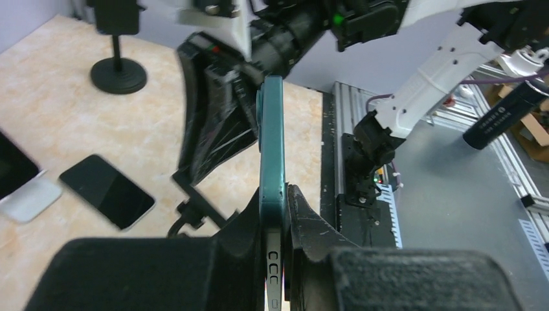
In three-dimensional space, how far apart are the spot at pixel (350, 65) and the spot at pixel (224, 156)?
around 62.5 cm
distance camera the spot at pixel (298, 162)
around 60.9 cm
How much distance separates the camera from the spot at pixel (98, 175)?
around 46.3 cm
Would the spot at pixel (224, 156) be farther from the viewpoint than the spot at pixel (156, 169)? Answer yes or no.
no
